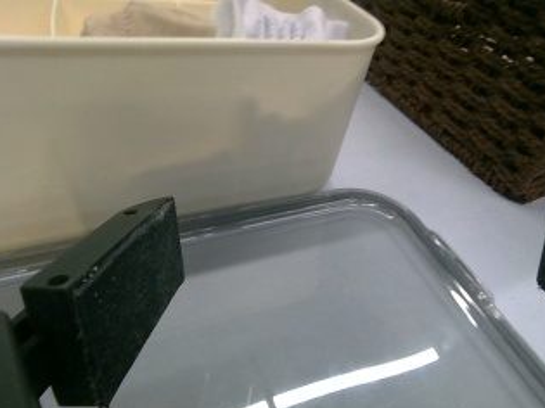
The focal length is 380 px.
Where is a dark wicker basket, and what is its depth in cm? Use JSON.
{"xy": [538, 82], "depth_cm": 17.9}
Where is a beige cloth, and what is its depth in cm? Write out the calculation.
Location: (144, 21)
Opposite edges: (87, 18), (208, 20)
Apparent size = sqrt((208 - 87)**2 + (20 - 18)**2) = 121 px
Actual size ~ 3.9 cm
Distance from the camera = focal length * actual size / apparent size = 380 * 3.9 / 121 = 12.2 cm
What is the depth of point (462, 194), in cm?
20.6
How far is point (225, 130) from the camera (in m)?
0.132
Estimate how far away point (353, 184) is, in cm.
19.6
